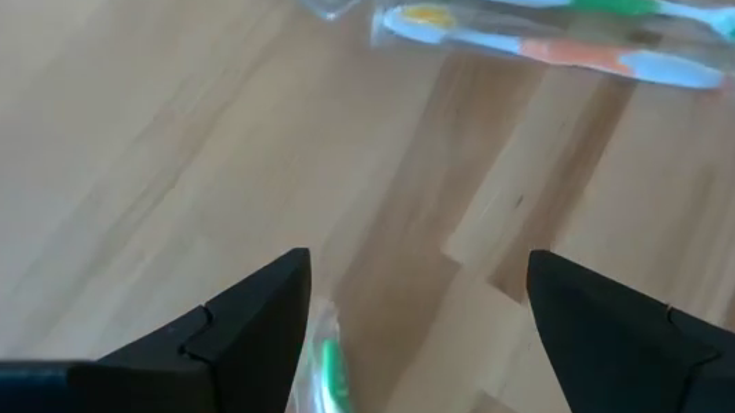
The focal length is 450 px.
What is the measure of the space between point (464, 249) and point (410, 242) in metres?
0.03

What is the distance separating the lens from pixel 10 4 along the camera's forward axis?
18.5 centimetres

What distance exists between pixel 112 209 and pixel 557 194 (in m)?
0.20

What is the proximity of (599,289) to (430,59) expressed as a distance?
15.6 cm

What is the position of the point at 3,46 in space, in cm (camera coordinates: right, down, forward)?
(-14.8, -6.5, 18.2)

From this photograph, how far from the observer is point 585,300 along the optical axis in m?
0.08

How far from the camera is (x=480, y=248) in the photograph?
0.656ft

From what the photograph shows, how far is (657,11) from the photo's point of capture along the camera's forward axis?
0.762ft

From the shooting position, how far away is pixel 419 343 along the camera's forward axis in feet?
0.62

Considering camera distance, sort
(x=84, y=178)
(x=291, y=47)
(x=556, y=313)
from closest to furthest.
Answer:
(x=556, y=313) < (x=84, y=178) < (x=291, y=47)

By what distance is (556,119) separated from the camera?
0.22 metres

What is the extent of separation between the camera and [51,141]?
0.18 m

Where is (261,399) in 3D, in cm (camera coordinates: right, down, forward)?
(-1.8, 3.3, 7.6)

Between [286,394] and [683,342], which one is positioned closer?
[683,342]

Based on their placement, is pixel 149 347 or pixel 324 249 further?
pixel 324 249

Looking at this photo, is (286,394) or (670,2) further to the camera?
(670,2)

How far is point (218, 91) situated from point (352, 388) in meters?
0.14

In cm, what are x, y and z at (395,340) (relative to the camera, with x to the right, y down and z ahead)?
(1.2, 5.6, 18.7)

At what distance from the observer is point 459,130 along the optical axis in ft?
0.68

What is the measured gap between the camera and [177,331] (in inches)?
2.63

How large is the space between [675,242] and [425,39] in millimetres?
158

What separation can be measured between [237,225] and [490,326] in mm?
116

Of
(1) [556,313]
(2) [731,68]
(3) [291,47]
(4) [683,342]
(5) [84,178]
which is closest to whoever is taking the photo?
(4) [683,342]
